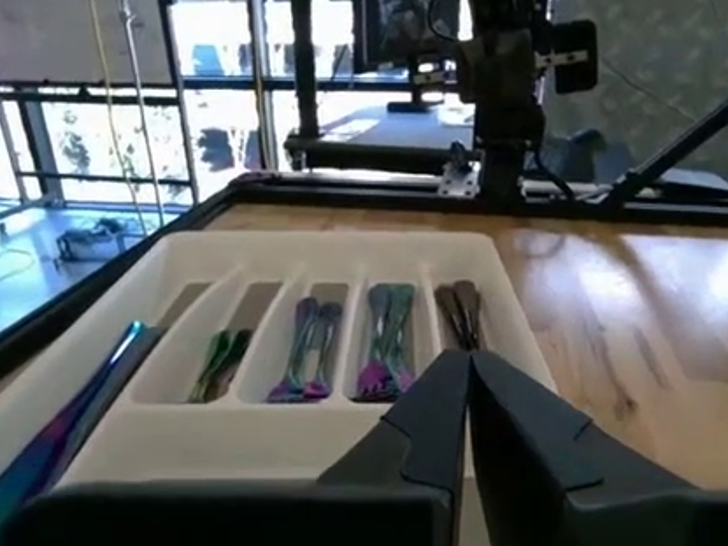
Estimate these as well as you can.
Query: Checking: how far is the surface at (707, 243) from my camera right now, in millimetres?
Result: 650 mm.
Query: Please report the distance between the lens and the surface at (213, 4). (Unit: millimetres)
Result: 3478 mm.
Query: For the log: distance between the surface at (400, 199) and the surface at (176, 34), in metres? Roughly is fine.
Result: 3.34 m.
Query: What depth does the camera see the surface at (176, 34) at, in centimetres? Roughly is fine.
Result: 359 cm.
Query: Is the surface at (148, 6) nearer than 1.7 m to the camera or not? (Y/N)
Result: N.
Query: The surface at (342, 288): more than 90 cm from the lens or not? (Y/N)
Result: N.
